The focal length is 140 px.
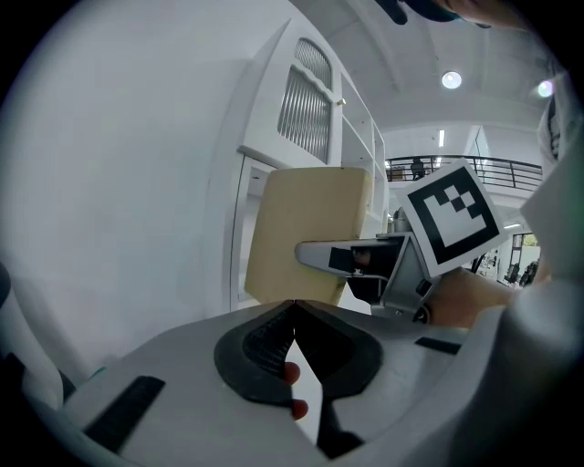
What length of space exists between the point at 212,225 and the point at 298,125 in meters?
0.293

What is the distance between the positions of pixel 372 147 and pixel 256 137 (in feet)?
2.482

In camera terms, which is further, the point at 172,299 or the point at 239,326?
the point at 172,299

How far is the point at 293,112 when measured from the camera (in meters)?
0.250

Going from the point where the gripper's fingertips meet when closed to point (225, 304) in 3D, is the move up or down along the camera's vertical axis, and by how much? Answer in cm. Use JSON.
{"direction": "down", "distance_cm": 7.3}

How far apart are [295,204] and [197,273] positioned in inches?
14.75

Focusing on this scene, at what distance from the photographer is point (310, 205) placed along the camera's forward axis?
0.531 ft

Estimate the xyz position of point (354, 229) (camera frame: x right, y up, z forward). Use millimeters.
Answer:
(62, 4, 133)

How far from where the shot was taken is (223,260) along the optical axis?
207 millimetres

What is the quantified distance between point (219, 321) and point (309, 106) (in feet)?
1.460

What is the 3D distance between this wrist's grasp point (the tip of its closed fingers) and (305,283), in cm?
5.4

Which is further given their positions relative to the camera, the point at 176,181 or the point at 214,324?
the point at 176,181

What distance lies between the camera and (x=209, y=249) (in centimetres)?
27.7

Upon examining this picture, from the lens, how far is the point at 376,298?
0.376 ft

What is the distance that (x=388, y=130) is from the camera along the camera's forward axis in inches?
139.44

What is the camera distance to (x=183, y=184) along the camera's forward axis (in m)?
0.310

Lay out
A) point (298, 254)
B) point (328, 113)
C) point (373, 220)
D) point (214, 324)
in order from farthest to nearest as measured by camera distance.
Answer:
point (373, 220), point (328, 113), point (298, 254), point (214, 324)

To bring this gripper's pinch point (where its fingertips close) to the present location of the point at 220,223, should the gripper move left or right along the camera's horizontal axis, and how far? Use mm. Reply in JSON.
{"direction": "left", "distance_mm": 133}

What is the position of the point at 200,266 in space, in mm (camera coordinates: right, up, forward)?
(-278, -101, 361)

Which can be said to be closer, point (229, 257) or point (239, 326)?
point (239, 326)

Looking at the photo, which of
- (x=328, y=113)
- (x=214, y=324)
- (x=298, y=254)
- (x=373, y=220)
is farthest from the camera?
(x=373, y=220)

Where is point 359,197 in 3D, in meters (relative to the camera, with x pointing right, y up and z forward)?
(0.068, 0.037, 0.131)

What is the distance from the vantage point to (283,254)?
0.183 metres

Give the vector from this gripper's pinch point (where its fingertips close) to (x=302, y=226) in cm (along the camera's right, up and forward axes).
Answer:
(0.3, 6.1, 5.8)

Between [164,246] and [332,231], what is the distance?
41.8 cm

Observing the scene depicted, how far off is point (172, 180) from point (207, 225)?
6.75 inches

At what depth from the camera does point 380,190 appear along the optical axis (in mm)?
854
